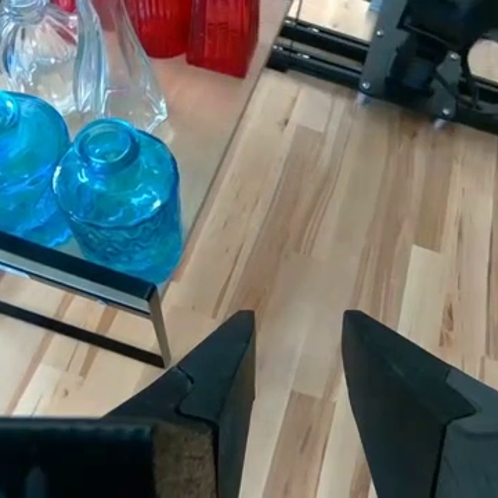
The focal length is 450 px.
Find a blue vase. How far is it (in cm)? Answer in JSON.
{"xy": [115, 181], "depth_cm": 20.8}
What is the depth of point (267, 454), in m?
0.389
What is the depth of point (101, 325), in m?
0.418
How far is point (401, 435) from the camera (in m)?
0.074
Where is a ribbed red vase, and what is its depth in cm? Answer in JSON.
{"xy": [165, 32], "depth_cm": 35.7}
